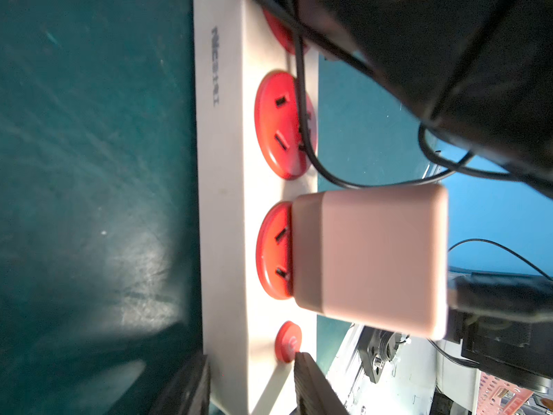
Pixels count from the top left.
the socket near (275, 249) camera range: 3 inches
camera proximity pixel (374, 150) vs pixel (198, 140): pixel (198, 140)
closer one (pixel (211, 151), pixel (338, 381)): pixel (211, 151)
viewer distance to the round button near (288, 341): 4 inches
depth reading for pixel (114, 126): 3 inches
